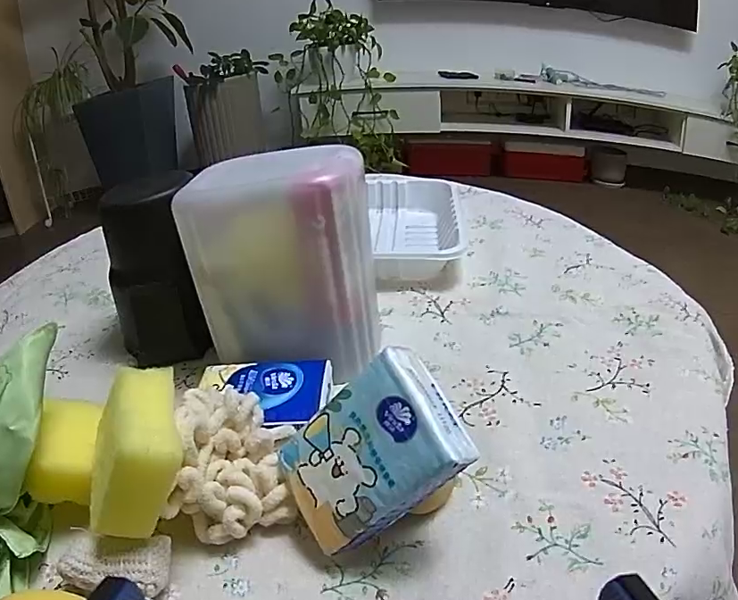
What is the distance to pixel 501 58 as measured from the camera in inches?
82.23

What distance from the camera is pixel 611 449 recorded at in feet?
0.862

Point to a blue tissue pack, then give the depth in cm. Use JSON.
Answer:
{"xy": [377, 462], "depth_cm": 19.7}

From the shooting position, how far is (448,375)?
1.068 feet

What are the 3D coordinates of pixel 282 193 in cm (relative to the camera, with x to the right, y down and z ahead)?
(-4.4, -5.6, 27.7)

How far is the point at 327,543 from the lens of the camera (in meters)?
0.206

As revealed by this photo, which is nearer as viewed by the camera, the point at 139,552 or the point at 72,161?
the point at 139,552

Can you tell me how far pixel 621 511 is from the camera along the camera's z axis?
22.6 cm

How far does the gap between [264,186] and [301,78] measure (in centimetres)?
185.7

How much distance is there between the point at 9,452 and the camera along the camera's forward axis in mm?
193

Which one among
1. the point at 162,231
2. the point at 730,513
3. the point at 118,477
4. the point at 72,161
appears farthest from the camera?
the point at 72,161

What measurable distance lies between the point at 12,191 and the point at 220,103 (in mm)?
1155

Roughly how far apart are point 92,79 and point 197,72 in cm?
50.1

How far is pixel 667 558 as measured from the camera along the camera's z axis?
199mm

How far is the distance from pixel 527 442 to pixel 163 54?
225.7cm

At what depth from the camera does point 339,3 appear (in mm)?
2004

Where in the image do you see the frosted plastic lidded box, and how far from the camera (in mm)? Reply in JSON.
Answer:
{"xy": [279, 254], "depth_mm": 289}

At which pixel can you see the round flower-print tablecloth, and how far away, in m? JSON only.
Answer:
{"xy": [592, 375], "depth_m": 0.319}

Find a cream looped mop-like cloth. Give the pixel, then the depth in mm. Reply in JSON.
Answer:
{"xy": [226, 470], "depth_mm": 222}

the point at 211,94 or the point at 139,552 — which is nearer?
the point at 139,552

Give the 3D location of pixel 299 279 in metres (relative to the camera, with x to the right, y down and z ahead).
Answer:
(-0.037, -0.012, 0.294)
